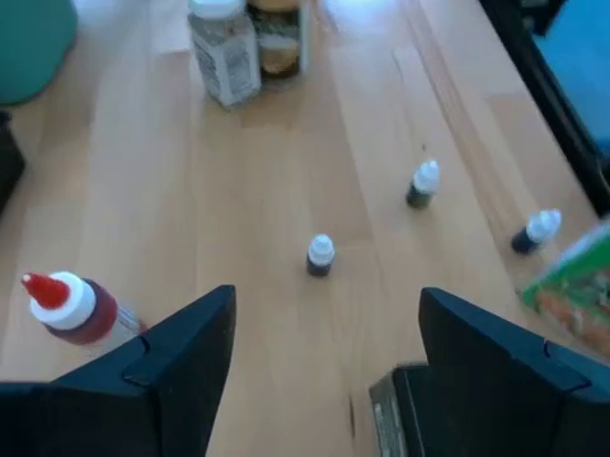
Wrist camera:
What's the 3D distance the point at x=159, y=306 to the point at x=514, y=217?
approx 29.1 centimetres
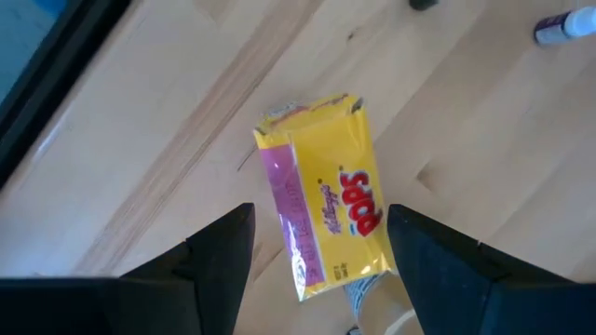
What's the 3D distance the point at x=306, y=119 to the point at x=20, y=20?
approx 21.4 centimetres
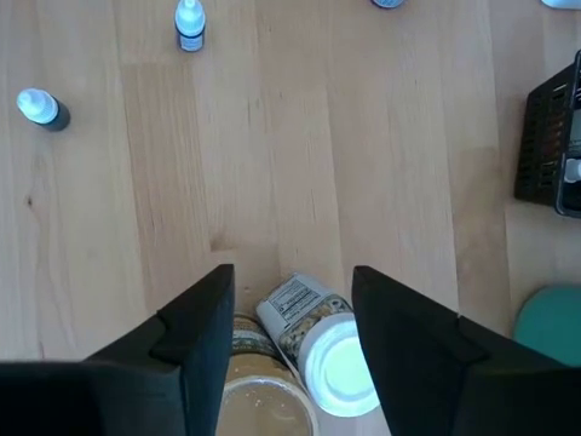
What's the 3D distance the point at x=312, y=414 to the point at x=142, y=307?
approx 14.2 centimetres
